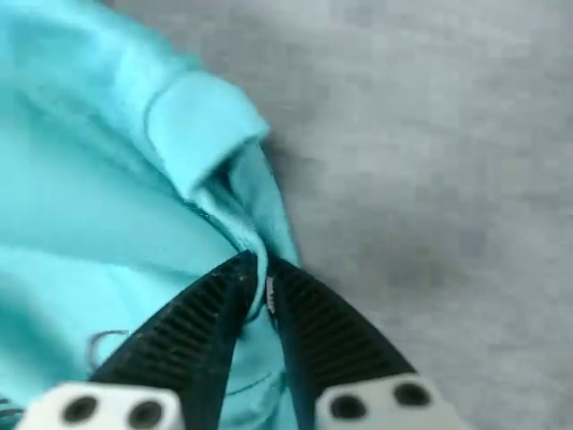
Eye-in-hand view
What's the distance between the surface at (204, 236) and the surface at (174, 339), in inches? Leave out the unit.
2.0

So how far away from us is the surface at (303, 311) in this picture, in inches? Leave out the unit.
4.2

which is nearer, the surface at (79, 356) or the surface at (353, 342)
surface at (353, 342)

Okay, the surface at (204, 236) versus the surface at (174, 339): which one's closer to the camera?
surface at (174, 339)

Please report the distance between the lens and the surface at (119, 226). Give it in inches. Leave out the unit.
5.7

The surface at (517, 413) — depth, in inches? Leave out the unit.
6.4

